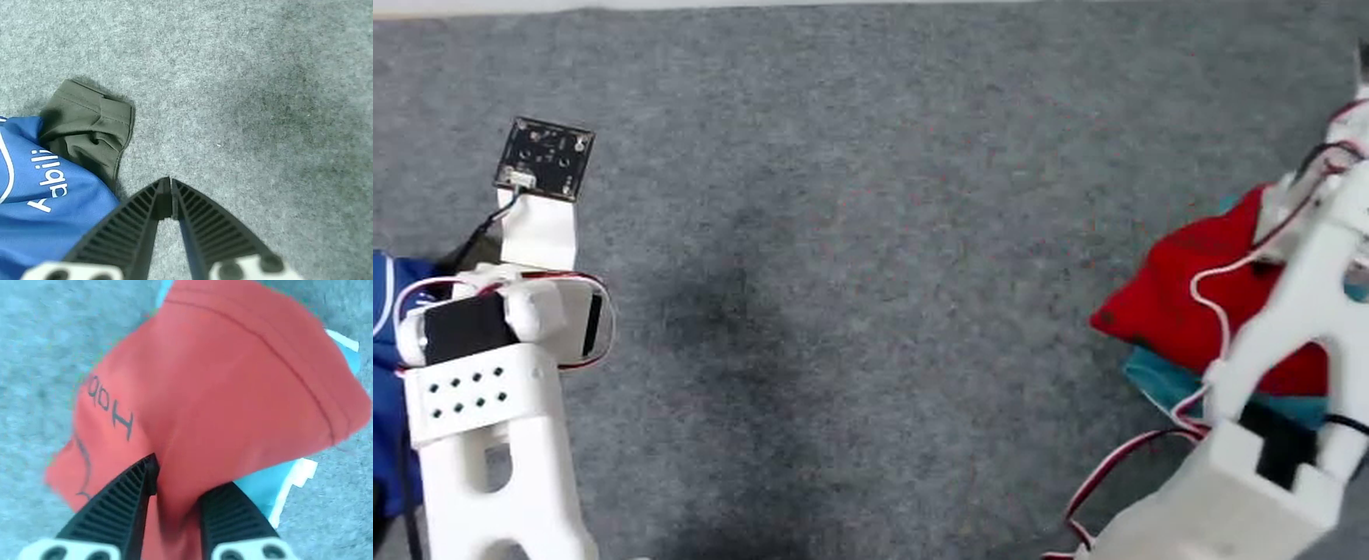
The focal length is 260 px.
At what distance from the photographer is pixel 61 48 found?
0.254 meters

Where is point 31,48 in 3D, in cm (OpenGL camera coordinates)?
(-15.2, 9.1, -26.1)

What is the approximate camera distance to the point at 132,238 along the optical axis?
0.088m

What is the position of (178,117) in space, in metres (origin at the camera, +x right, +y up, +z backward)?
(-0.006, 0.020, -0.228)

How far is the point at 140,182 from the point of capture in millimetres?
231

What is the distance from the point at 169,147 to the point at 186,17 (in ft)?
0.380

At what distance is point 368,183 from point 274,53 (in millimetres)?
124

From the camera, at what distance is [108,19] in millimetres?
245

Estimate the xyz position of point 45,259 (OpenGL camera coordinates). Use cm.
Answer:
(-10.5, -8.9, -19.6)

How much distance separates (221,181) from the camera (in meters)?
0.218

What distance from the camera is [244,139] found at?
216 millimetres

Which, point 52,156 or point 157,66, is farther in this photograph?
point 157,66

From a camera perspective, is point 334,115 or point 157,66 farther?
point 157,66

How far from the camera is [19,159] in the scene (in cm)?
20.3

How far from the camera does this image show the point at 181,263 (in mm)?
221

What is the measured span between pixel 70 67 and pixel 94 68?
0.026 m

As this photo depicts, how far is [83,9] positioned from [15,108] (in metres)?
0.117

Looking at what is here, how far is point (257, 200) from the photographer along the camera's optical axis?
0.696 feet

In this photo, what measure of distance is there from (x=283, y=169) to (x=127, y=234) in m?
0.155

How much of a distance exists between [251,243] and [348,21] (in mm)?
207

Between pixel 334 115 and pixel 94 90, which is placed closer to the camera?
pixel 334 115
